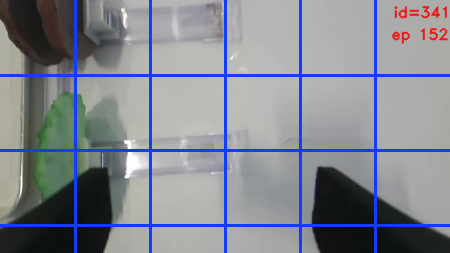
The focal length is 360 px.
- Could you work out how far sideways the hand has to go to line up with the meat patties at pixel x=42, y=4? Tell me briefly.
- Probably 121 millimetres left.
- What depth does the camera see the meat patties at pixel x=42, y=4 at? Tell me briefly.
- Roughly 265 millimetres from the viewpoint.
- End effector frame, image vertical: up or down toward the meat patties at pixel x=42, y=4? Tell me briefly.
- Should be up.
